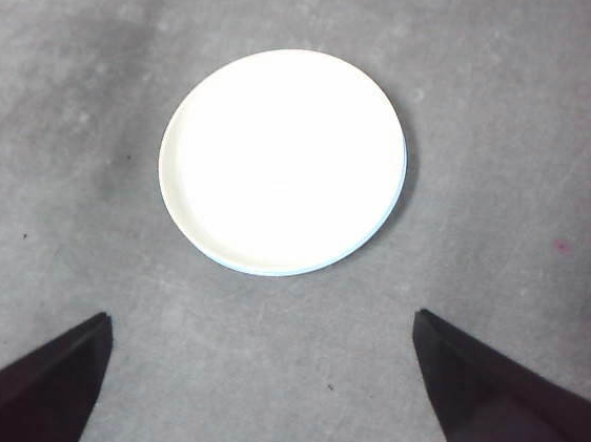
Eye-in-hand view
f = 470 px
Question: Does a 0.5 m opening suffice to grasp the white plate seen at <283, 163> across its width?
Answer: yes

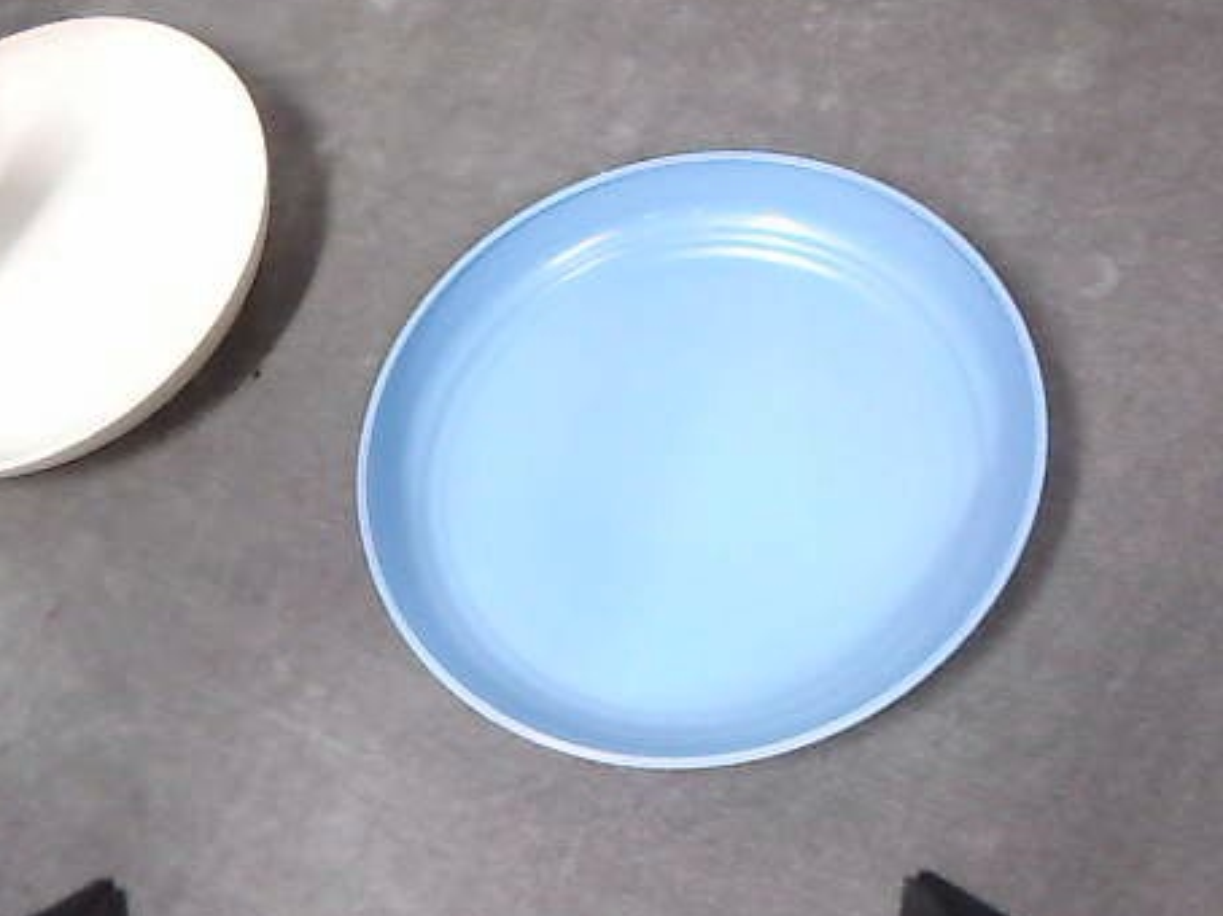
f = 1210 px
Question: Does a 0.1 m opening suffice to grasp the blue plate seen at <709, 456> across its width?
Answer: no

